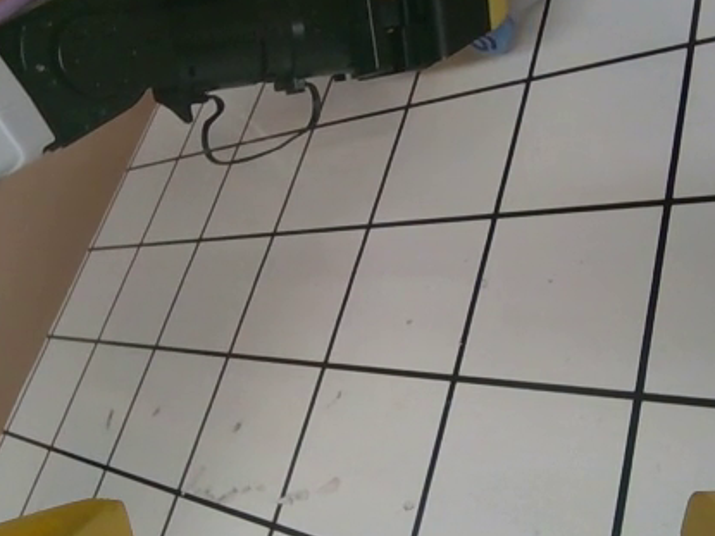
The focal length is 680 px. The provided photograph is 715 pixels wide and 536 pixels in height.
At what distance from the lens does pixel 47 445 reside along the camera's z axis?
0.608 m

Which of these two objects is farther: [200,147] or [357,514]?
[200,147]

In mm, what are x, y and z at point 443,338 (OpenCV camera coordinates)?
(49, 40, 381)

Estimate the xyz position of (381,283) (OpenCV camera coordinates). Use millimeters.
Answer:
(16, 10, 432)

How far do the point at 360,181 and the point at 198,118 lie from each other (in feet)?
0.967

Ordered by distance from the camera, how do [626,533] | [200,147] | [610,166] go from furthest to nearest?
[200,147] > [610,166] > [626,533]

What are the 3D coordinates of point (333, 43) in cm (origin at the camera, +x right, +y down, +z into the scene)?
(-1.3, -12.6, 38.6)

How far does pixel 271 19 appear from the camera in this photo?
1.208 feet

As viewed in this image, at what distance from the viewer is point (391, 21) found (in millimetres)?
377

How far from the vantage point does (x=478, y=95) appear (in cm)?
45.5

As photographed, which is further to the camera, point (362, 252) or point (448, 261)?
point (362, 252)

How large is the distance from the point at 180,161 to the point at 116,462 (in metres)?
0.310

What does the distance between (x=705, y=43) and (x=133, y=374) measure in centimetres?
47.7

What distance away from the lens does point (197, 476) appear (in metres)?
0.461

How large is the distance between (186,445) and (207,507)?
0.057 metres

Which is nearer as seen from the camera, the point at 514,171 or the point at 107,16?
the point at 107,16

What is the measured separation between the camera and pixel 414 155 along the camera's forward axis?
469 millimetres

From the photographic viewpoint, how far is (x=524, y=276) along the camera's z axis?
0.364m

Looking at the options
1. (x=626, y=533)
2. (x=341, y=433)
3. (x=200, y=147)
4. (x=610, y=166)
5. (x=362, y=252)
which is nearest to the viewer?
(x=626, y=533)

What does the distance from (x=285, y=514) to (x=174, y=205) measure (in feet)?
1.174

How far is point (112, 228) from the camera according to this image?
728 mm

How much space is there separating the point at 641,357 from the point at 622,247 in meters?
0.060

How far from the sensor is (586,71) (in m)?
0.403
